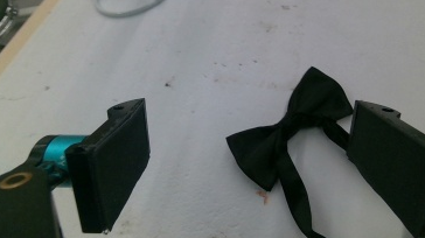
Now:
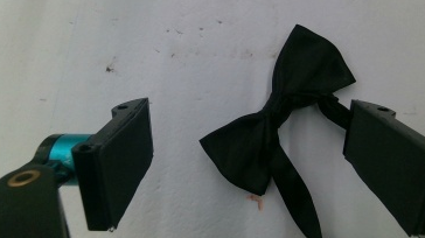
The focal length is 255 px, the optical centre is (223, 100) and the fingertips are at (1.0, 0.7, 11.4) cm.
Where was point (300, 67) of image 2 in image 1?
[310, 96]
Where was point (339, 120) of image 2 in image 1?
[338, 140]
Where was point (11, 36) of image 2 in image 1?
[103, 55]
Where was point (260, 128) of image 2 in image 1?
[273, 136]
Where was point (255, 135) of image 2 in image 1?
[268, 142]
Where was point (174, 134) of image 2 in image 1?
[207, 137]
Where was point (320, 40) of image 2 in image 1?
[328, 79]
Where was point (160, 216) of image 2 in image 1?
[184, 197]
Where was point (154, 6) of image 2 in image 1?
[209, 46]
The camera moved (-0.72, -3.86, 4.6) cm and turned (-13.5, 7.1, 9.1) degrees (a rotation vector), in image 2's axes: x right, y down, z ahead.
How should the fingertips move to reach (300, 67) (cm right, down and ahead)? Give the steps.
In image 1: (310, 96)
Lens distortion: small
Corrected for the turn = (310, 96) rotated by (13.5, -7.1, -9.1) degrees = (272, 24)
Disparity in y = 24 - 67 = -43 px
Pixels from centre = 24 - 100 = -76 px
Depth = (focal length · move down - pixels from centre · move ahead) / disparity = (255 · (-3.86) - (-76) · 4.6) / (-43) = (-984.3 - (-349.6)) / (-43) = -634.7 / (-43) = 14.8 cm
Right of the camera = (x - centre x) · depth / focal length = (300 - 223) · 14.8 / 255 = 4.5 cm
Down from the camera = (y - centre y) · depth / focal length = (67 - 100) · 14.8 / 255 = -1.9 cm
Offset = (right, down, depth) - fingertips = (4.5, -1.9, 14.8) - (1.0, 0.7, 11.4) = (3.5, -2.6, 3.4) cm
Is that point where the fingertips would close? no
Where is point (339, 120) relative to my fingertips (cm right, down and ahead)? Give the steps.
In image 1: (338, 140)
Lens distortion: small
Corrected for the turn = (338, 140) rotated by (13.5, -7.1, -9.1) degrees = (302, 64)
Disparity in y = 64 - 120 = -56 px
Pixels from centre = 64 - 100 = -36 px
Depth = (focal length · move down - pixels from centre · move ahead) / disparity = (255 · (-3.86) - (-36) · 4.6) / (-56) = (-984.3 - (-165.6)) / (-56) = -818.7 / (-56) = 14.6 cm
Right of the camera = (x - centre x) · depth / focal length = (339 - 223) · 14.6 / 255 = 6.6 cm
Down from the camera = (y - centre y) · depth / focal length = (120 - 100) · 14.6 / 255 = 1.1 cm
Offset = (right, down, depth) - fingertips = (6.6, 1.1, 14.6) - (1.0, 0.7, 11.4) = (5.6, 0.4, 3.2) cm
Is that point where the fingertips would close? no
